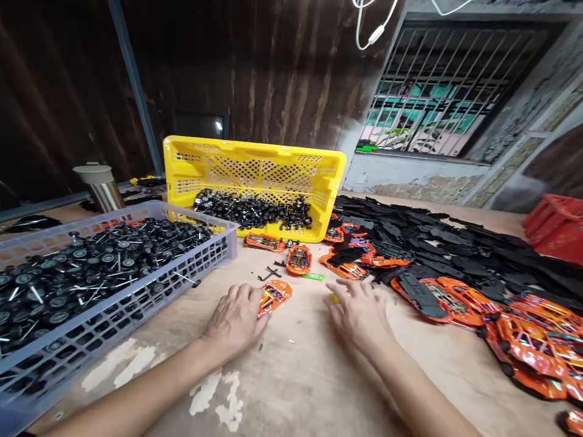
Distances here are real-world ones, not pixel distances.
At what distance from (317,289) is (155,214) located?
61.4cm

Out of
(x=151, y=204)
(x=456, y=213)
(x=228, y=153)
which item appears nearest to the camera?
(x=151, y=204)

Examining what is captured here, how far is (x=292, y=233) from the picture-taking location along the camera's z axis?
0.734m

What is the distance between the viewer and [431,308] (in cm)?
47.0

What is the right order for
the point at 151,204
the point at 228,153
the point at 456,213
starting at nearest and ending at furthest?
the point at 151,204, the point at 228,153, the point at 456,213

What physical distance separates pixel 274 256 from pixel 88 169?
755mm

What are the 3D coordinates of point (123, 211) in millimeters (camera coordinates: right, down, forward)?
(-523, -29, 556)

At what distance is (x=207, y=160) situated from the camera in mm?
785

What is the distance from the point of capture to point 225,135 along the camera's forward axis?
13.103 ft

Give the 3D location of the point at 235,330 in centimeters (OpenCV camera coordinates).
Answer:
(-8.3, 21.9, 27.7)

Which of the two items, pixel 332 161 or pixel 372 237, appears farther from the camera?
pixel 372 237

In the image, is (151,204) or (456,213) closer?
(151,204)

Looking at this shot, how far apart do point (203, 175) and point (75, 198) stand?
0.945 m

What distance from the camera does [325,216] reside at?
66.6 centimetres

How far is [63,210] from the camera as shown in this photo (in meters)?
0.944

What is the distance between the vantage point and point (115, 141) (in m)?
3.444

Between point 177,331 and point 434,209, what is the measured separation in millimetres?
1853

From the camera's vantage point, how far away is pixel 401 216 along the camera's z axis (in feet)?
3.629

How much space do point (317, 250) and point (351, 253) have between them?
0.369 ft

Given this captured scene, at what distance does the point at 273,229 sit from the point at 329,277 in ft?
1.030

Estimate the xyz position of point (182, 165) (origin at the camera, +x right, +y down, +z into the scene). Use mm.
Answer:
(-383, -247, 634)

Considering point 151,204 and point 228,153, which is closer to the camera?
point 151,204

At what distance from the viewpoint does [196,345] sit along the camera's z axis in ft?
0.838
